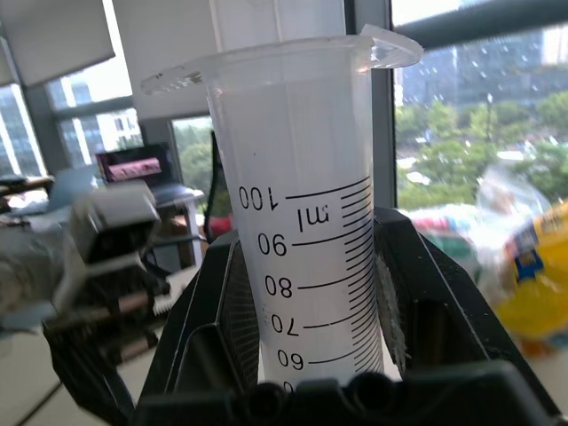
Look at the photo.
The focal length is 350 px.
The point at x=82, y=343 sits 20 cm from the camera.
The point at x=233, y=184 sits 8 cm from the camera.
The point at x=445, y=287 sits 6 cm from the camera.
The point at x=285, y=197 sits 7 cm from the camera.
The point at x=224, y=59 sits 7 cm from the camera.
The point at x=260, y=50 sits 7 cm from the camera.
